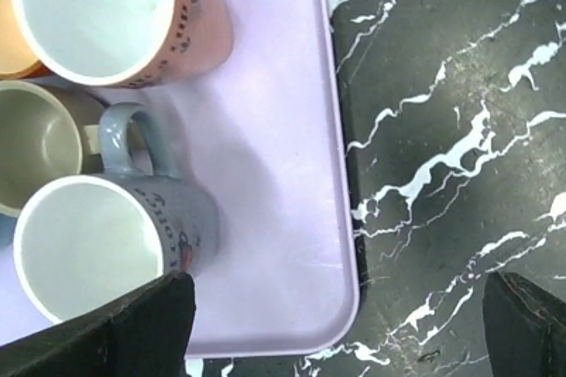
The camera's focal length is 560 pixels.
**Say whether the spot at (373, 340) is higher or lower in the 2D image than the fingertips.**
Lower

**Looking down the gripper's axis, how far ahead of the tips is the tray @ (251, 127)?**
149mm

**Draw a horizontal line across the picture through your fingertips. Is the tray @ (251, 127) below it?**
No

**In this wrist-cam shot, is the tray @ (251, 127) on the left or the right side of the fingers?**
Left

